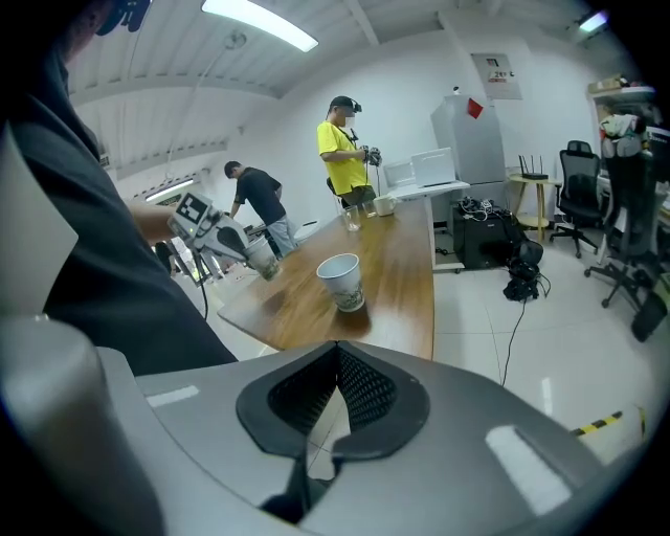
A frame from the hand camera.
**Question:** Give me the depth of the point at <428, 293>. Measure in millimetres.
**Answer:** 254mm.

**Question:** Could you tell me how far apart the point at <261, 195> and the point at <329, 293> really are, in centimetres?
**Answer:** 172cm.

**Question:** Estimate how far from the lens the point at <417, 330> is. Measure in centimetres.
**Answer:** 20cm.

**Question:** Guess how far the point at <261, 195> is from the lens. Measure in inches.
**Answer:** 63in.

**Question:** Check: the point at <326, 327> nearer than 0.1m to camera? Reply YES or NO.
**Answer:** NO.

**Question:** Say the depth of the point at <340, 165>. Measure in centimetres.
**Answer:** 115cm.

